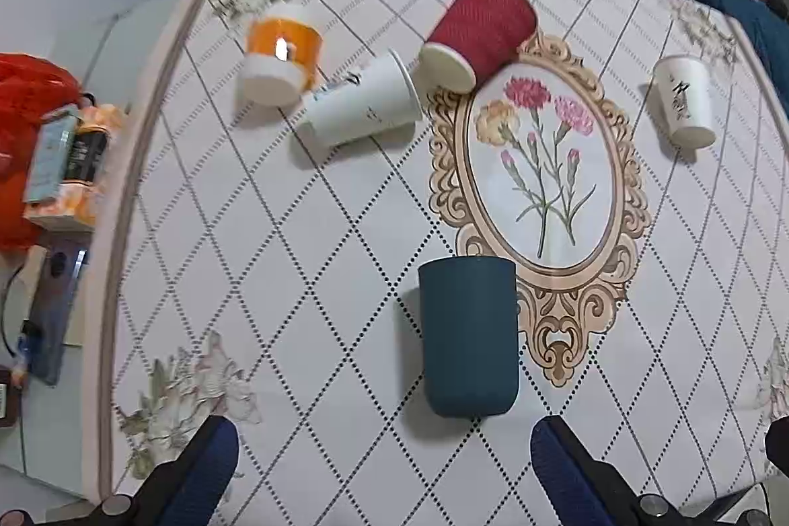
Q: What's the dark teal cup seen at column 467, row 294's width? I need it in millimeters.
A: roughly 64 mm
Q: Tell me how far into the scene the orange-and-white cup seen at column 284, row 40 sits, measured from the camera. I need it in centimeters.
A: Approximately 30.8 cm.
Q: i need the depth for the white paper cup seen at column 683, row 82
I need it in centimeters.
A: About 29.2 cm from the camera.
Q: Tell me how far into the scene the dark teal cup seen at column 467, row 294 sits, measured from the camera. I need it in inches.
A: Its depth is about 10.3 in.
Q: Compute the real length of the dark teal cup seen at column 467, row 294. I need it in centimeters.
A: Approximately 10.6 cm.
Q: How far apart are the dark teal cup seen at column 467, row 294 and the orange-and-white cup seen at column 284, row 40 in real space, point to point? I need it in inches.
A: It comes to 10.8 in.
